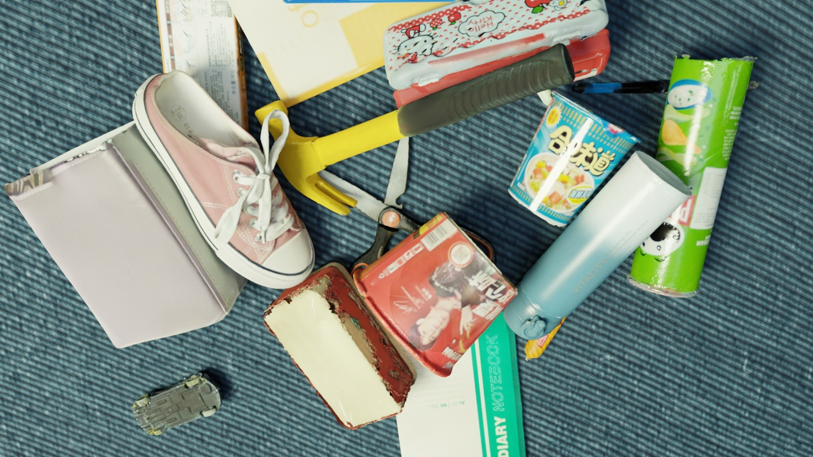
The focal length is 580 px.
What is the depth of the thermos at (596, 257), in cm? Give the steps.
Opposite edges: (668, 168), (509, 326)
Actual size across the view ~ 22.5 cm
Apparent size = sqrt((668 - 509)**2 + (326 - 168)**2) = 224 px
Distance = focal length * actual size / apparent size = 580 * 22.5 / 224 = 58.3 cm
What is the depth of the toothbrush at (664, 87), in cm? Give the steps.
Opposite edges: (572, 86), (758, 86)
Actual size across the view ~ 19.2 cm
Apparent size = 758 - 572 = 186 px
Distance = focal length * actual size / apparent size = 580 * 19.2 / 186 = 59.9 cm
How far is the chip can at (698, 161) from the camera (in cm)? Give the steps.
Opposite edges: (715, 59), (663, 295)
Actual size across the view ~ 24.2 cm
Apparent size = sqrt((715 - 663)**2 + (295 - 59)**2) = 242 px
Distance = focal length * actual size / apparent size = 580 * 24.2 / 242 = 58.0 cm
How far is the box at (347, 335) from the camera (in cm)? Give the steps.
Opposite edges: (297, 285), (385, 418)
Actual size across the view ~ 17.0 cm
Apparent size = sqrt((385 - 297)**2 + (418 - 285)**2) = 159 px
Distance = focal length * actual size / apparent size = 580 * 17.0 / 159 = 62.0 cm
